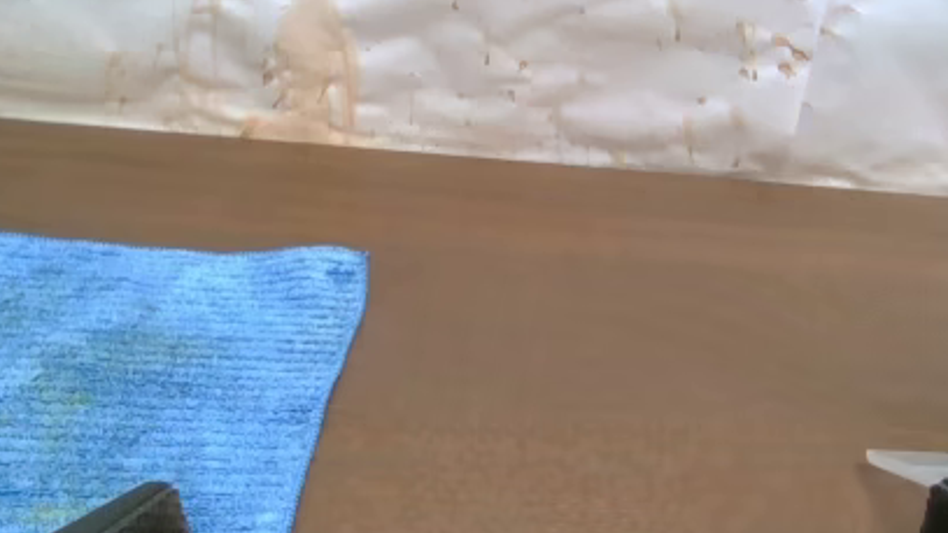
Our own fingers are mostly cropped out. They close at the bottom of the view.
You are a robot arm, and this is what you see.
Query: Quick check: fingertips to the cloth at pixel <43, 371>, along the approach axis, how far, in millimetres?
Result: 196
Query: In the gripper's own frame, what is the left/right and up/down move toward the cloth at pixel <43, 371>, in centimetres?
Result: left by 23.9, then down by 12.9
